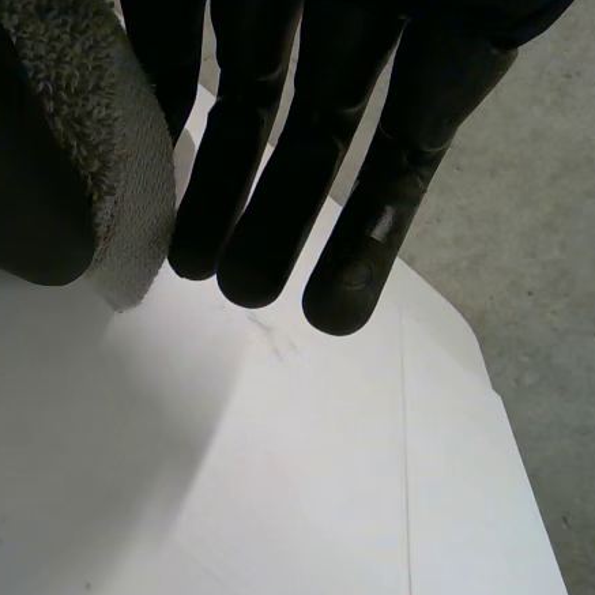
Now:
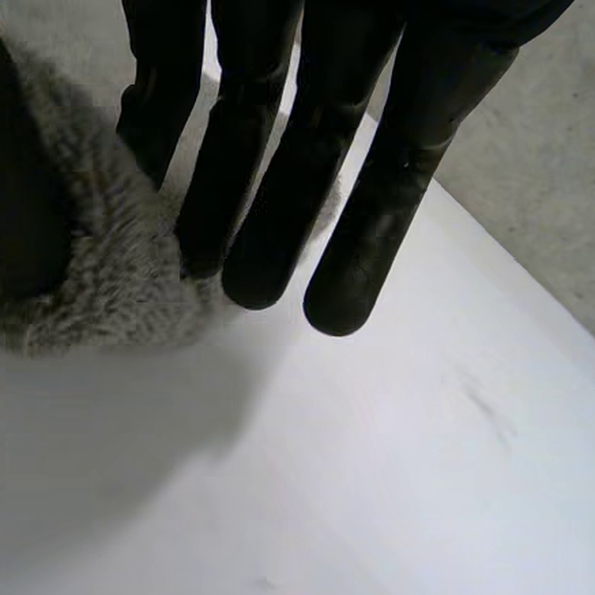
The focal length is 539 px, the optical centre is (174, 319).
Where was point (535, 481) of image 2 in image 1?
[304, 383]
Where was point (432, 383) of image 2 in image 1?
[205, 309]
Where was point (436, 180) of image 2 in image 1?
hidden
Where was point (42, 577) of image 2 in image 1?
out of view
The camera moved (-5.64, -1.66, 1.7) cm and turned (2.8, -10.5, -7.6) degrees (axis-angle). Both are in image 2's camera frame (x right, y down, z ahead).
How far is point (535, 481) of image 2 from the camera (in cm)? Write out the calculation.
Match in image 1: (304, 383)
Lens distortion: small
With the camera's turn undone = (304, 383) rotated by (-2.8, 10.5, 7.6) degrees = (403, 440)
Parallax in x = 403 - 535 = -132 px
Pixels from centre = 403 - 174 = 229 px
Depth = (focal length × move right - pixels from centre × move ahead) / parallax = (539 × (-5.64) - 229 × 1.7) / (-132) = (-3039.96 - 389.3) / (-132) = -3429.26 / (-132) = 26.0 cm
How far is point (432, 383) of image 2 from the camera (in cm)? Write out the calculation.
Match in image 1: (205, 309)
Lens distortion: small
With the camera's turn undone = (205, 309) rotated by (-2.8, 10.5, 7.6) degrees = (305, 346)
Parallax in x = 305 - 432 = -127 px
Pixels from centre = 305 - 174 = 131 px
Depth = (focal length × move right - pixels from centre × move ahead) / parallax = (539 × (-5.64) - 131 × 1.7) / (-127) = (-3039.96 - 222.7) / (-127) = -3262.66 / (-127) = 25.7 cm
